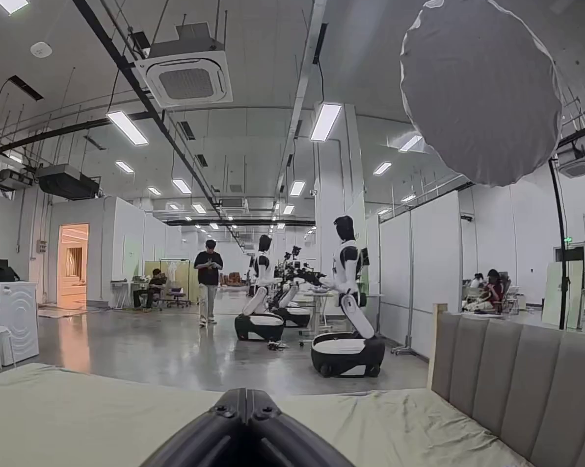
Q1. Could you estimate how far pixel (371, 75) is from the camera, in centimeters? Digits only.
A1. 551.8

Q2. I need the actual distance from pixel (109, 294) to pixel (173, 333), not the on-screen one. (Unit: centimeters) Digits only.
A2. 353.7

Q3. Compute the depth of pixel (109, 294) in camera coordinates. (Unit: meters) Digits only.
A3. 6.230

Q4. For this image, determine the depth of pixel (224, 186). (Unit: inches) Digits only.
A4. 362.7

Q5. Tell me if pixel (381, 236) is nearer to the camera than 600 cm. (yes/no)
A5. Yes.

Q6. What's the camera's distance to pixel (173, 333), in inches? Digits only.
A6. 164.6

